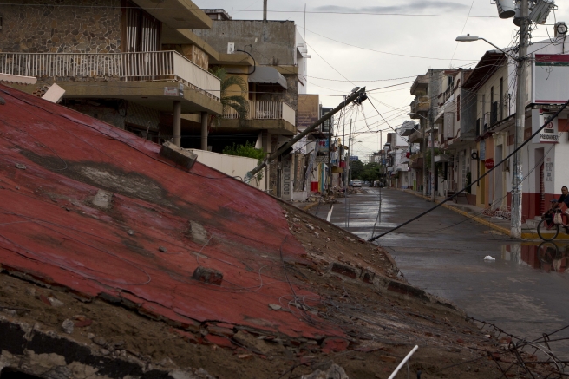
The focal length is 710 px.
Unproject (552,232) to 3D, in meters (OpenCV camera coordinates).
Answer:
(8.03, 1.31, 20.75)

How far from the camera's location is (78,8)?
2061cm

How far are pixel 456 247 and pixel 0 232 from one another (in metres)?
14.8

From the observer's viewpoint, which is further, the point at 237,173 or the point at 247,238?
the point at 237,173

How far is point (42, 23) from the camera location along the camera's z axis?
2086 cm

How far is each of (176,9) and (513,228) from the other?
1202cm

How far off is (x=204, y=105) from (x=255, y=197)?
1362cm

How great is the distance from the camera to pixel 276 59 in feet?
144

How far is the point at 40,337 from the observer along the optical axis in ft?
12.5

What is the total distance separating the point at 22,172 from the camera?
6454mm

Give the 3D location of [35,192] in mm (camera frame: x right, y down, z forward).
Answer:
(-2056, 21, 6079)

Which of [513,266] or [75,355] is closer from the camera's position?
[75,355]

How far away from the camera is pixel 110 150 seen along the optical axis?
8622 millimetres

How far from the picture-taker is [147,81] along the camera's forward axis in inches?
795

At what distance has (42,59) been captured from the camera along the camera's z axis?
66.6 ft

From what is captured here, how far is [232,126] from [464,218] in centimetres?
1148

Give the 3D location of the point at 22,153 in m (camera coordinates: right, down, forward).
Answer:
(-2.48, -0.34, 7.01)

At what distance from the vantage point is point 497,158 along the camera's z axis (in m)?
35.0

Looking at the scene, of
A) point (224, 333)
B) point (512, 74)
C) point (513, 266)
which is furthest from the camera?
point (512, 74)

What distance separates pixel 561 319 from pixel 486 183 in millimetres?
30131

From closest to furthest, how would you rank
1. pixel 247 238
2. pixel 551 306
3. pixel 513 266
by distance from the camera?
pixel 247 238 → pixel 551 306 → pixel 513 266

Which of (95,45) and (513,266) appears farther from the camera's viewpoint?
(95,45)

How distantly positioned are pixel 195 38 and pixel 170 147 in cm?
1829
